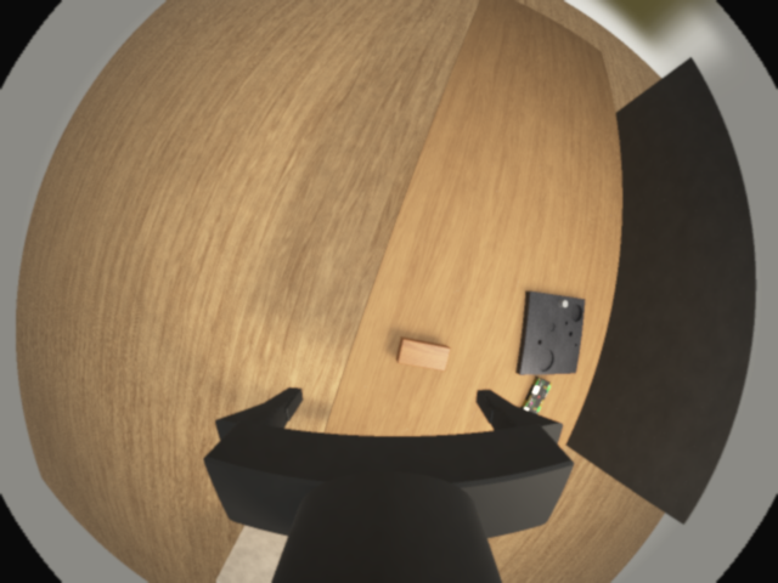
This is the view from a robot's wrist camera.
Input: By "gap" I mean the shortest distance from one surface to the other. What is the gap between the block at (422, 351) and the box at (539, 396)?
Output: Approx. 9 inches.
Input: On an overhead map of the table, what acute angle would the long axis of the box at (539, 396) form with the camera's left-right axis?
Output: Approx. 65 degrees.
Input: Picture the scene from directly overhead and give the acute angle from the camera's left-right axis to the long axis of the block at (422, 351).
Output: Approx. 12 degrees.
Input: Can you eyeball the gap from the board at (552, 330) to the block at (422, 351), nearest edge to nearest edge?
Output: Approx. 7 inches.
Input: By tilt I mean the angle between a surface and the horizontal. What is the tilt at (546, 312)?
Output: Approx. 0 degrees.
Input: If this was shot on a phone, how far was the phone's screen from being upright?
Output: Approx. 85 degrees.
